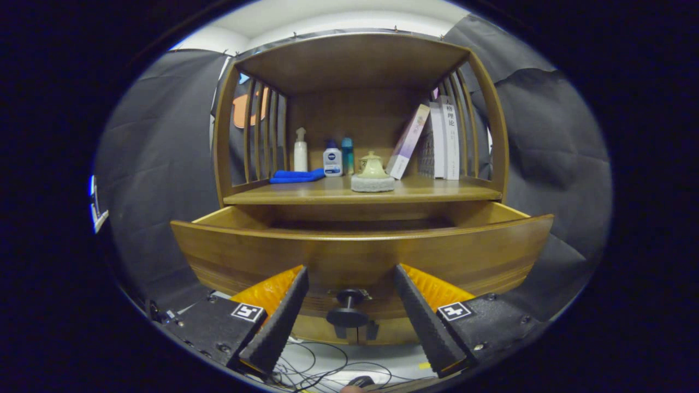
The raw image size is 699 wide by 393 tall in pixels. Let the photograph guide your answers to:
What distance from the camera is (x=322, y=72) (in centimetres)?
37.3

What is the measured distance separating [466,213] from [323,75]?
0.579 m

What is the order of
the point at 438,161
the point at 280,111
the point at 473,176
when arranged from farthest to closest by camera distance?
the point at 280,111, the point at 438,161, the point at 473,176

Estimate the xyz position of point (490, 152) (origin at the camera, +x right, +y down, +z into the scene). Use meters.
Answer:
(0.761, -0.296, 0.724)

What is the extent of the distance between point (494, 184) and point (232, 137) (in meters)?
1.305

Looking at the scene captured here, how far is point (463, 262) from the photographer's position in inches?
5.34

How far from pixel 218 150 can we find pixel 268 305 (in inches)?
13.32

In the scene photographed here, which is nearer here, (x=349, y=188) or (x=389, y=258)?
(x=389, y=258)

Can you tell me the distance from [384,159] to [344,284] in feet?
1.677

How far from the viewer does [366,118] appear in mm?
552

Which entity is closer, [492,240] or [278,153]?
[492,240]

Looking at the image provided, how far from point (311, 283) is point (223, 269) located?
0.123 meters

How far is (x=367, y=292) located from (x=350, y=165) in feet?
1.589

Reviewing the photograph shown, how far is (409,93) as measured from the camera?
1.661 ft

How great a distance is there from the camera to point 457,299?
7.5 centimetres

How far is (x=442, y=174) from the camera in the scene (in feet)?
1.374

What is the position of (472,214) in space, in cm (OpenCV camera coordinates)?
(24.8, 3.9, 30.8)

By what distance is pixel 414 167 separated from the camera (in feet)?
1.872

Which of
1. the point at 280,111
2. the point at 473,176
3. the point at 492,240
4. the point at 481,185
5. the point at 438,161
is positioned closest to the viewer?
the point at 492,240

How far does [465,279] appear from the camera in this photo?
0.142 meters

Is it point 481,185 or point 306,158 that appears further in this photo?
point 306,158

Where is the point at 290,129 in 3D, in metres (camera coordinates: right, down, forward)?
(-0.238, -0.299, 0.579)

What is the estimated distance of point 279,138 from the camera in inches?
22.12
